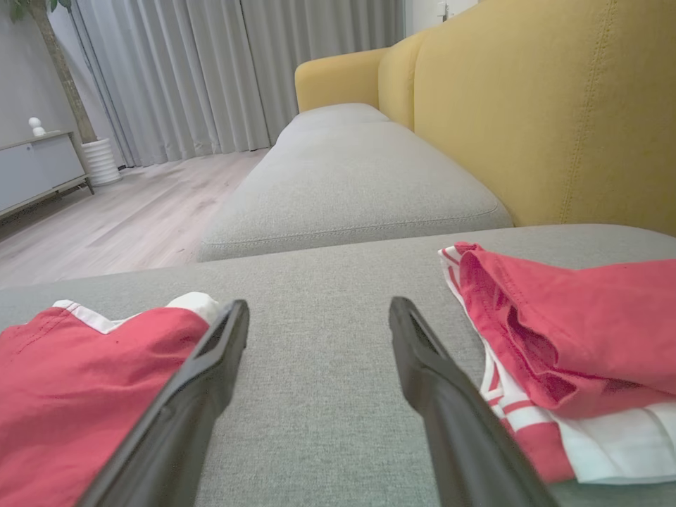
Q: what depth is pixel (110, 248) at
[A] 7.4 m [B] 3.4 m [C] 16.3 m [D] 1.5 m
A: D
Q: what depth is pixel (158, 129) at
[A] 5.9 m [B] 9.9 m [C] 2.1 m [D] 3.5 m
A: D
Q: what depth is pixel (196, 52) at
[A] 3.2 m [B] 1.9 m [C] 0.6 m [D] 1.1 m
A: A
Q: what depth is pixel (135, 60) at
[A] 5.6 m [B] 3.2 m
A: B
